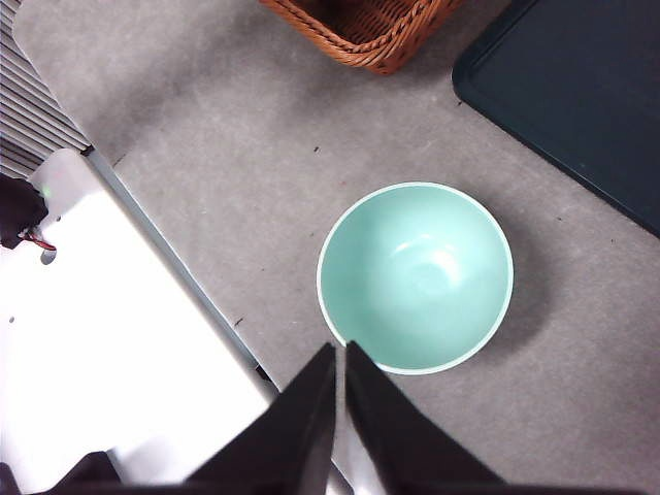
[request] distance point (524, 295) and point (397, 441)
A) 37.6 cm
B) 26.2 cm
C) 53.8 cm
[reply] B
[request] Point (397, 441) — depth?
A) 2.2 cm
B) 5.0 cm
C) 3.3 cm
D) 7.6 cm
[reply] D
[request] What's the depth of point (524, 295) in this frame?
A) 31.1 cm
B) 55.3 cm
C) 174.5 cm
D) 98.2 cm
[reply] A
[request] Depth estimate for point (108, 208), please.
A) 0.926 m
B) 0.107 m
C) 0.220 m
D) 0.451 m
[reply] D
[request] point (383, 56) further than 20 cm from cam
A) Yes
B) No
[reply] A
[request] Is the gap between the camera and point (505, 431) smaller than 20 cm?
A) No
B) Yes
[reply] A
